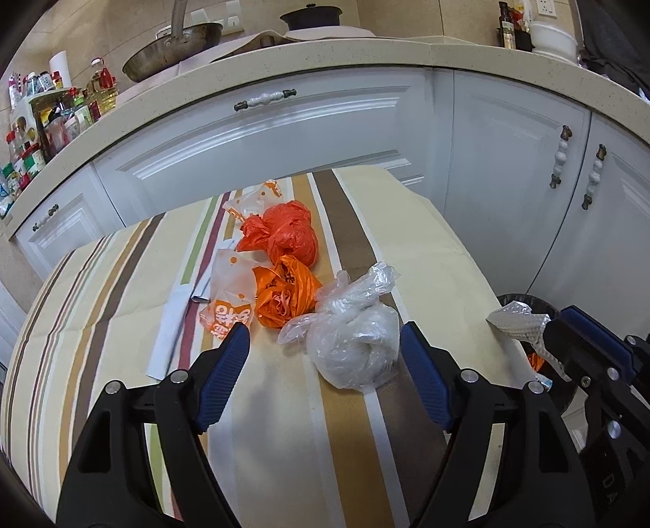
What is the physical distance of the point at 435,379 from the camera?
0.074 m

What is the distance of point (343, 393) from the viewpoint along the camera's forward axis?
133mm

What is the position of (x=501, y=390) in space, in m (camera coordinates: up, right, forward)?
(-0.046, 0.063, 0.065)

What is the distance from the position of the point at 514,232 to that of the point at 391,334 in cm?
51.4

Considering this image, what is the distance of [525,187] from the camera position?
0.369 m

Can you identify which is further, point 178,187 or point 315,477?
point 178,187

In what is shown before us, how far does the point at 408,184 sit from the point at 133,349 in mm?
701

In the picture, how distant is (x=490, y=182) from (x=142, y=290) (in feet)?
2.176

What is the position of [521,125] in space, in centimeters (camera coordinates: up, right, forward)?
(26.2, 37.2, 31.5)

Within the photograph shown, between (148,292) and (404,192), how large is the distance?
0.316 meters

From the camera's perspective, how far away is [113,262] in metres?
0.284

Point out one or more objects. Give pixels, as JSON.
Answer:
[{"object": "clear bag", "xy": [358, 349]}]

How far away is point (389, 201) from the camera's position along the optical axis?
27.4cm

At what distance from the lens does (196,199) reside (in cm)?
47.6

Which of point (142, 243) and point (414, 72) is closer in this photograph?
point (142, 243)

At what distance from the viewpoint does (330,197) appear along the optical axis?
0.297m

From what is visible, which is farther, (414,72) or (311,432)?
(414,72)

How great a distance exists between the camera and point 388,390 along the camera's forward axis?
130mm
